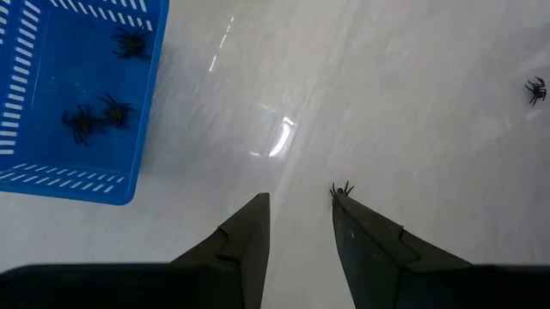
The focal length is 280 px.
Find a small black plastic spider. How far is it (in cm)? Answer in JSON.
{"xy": [117, 110], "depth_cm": 23.5}
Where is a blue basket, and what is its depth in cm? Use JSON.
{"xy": [62, 68], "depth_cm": 22.6}
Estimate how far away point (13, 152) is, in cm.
21.4
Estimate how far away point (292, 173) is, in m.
0.277
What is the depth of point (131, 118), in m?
0.239
